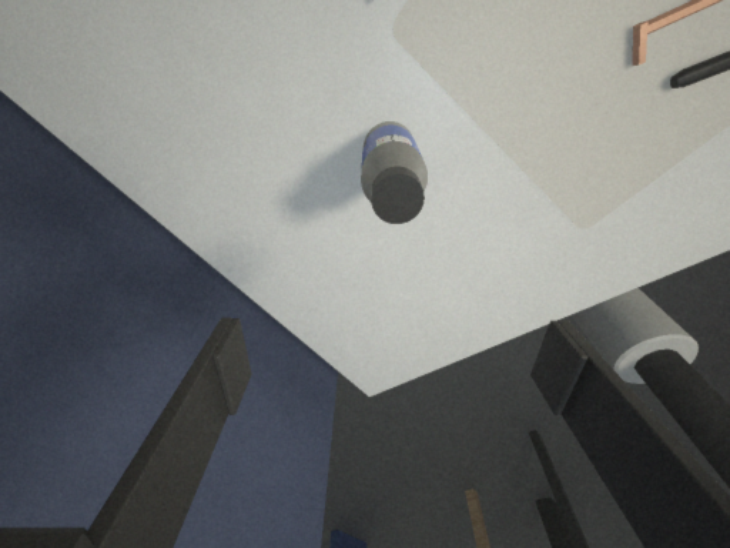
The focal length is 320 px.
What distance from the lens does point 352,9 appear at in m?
0.21

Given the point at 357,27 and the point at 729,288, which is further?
the point at 729,288

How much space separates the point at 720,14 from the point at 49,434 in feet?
1.79

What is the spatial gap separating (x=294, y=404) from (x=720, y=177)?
513mm

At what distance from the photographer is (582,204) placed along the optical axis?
11.46 inches

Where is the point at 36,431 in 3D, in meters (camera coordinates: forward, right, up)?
(0.228, -0.234, -0.112)

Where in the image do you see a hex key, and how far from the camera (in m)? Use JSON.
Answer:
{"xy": [660, 23], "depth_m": 0.209}

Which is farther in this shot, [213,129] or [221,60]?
[213,129]

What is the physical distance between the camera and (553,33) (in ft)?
0.72

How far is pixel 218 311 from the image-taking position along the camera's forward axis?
1.362ft

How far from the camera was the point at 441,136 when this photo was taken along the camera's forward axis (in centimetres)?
25.9

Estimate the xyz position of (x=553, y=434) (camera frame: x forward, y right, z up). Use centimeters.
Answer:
(170.7, 100.5, -85.4)

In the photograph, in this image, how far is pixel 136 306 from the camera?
1.082ft

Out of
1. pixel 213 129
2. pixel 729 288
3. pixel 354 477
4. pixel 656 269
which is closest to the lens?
pixel 213 129

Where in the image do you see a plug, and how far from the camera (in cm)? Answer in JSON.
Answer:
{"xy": [700, 70], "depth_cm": 22.2}

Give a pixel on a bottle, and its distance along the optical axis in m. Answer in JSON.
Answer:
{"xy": [394, 173], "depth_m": 0.173}

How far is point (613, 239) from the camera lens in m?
0.31

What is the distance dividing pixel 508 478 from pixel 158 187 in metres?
2.47

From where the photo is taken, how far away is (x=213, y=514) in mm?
297

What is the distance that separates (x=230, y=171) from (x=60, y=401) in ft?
0.73
